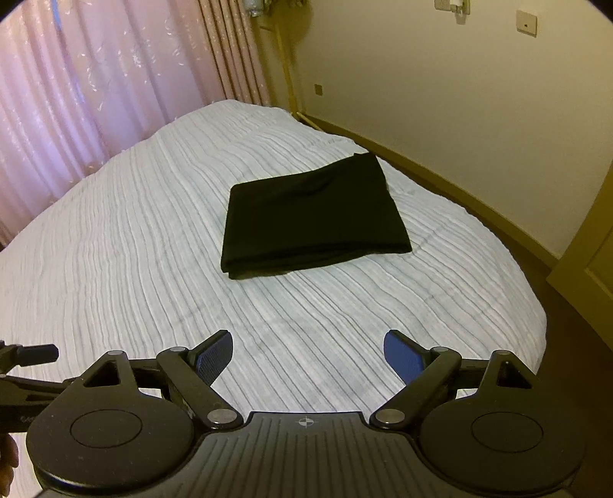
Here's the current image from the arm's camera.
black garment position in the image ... [314, 218]
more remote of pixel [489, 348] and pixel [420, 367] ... Pixel [489, 348].
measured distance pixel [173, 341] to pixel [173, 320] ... 4 centimetres.
